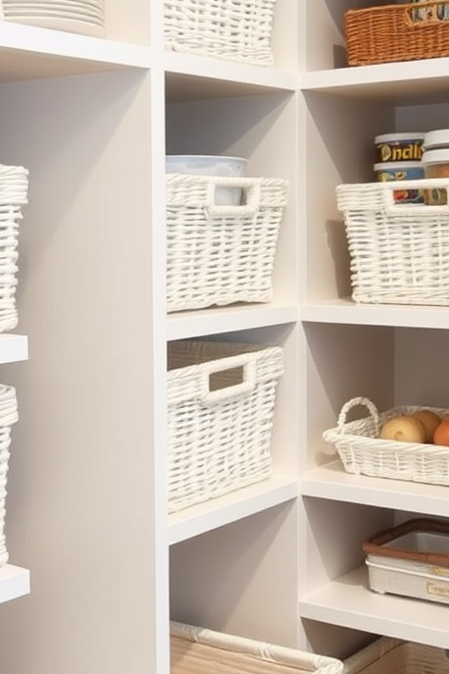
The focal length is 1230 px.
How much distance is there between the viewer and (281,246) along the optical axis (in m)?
2.02

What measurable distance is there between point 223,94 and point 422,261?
0.42m

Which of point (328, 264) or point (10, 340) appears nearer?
point (10, 340)

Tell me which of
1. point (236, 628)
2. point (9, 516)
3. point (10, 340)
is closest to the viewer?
point (10, 340)

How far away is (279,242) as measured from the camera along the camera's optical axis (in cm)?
202

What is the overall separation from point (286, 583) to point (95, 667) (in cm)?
48

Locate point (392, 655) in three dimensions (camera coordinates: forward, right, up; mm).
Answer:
(2280, 312, -592)

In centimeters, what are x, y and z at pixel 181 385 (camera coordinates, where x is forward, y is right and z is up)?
(170, -6, -7)

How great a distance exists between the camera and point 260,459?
1.97 m

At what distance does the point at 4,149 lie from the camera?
5.61 ft

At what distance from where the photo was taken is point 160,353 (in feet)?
5.23

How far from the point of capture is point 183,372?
1702mm

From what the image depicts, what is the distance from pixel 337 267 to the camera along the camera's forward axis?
84.7 inches

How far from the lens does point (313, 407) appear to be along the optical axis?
207 cm

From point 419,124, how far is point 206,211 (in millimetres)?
763

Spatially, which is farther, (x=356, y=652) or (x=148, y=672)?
(x=356, y=652)

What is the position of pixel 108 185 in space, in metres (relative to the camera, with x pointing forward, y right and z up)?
(1.61, -0.15, 0.20)

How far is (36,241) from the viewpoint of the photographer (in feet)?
5.58

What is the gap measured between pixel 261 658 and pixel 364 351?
23.5 inches

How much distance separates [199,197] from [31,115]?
0.26 m

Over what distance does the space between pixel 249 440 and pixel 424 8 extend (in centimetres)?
72

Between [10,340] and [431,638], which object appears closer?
[10,340]

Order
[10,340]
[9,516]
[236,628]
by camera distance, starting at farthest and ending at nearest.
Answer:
[236,628]
[9,516]
[10,340]
